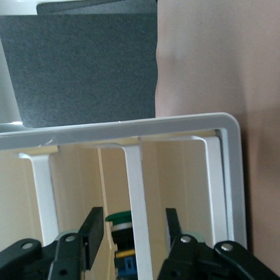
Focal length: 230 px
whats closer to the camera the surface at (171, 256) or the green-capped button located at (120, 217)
The surface at (171, 256)

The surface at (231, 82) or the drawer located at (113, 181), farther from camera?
The drawer located at (113, 181)

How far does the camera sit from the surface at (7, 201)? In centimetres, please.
Around 20.4 centimetres

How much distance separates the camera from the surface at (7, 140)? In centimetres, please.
Around 16.2 centimetres

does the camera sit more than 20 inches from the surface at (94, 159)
No

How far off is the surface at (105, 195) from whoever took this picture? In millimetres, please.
Around 278 millimetres

